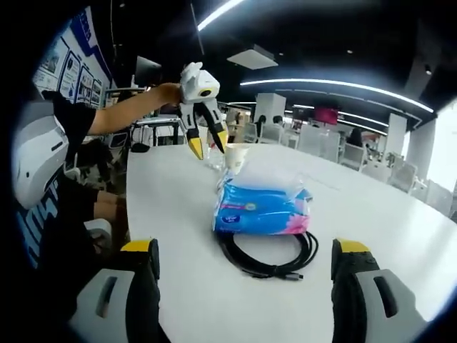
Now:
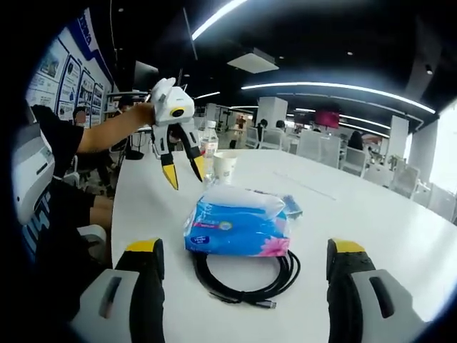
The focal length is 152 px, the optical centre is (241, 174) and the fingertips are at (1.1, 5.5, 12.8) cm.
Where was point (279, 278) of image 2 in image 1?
[301, 254]
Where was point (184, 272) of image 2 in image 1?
[212, 252]
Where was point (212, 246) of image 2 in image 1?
[242, 224]
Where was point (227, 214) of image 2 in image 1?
[251, 196]
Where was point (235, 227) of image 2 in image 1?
[259, 208]
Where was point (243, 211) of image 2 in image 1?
[266, 193]
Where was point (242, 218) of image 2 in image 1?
[265, 199]
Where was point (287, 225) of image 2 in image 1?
[305, 206]
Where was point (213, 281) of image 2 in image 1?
[244, 258]
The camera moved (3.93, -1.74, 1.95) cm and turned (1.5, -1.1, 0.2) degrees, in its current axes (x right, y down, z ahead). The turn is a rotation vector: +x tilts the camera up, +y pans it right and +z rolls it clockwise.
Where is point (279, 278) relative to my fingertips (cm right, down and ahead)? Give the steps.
In image 1: (301, 254)
Lens distortion: too large to triangulate
Depth ≈ 15.7 cm
Right of the camera ≈ 4.8 cm
Down from the camera ≈ 13.3 cm
From the fingertips = (right, down, depth) - fingertips = (4.8, 13.3, 15.7) - (1.1, 5.5, 12.8) = (3.7, 7.8, 2.9) cm
If I closed now, would that point be between the fingertips? no
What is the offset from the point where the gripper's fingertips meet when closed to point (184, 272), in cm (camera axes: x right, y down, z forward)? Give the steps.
In image 1: (212, 252)
Lens distortion: too large to triangulate
Depth ≈ 15.5 cm
Right of the camera ≈ -7.3 cm
Down from the camera ≈ 12.6 cm
From the fingertips = (right, down, depth) - fingertips = (-7.3, 12.6, 15.5) - (1.1, 5.5, 12.8) = (-8.4, 7.1, 2.7) cm
If I closed now, would that point be between the fingertips? no
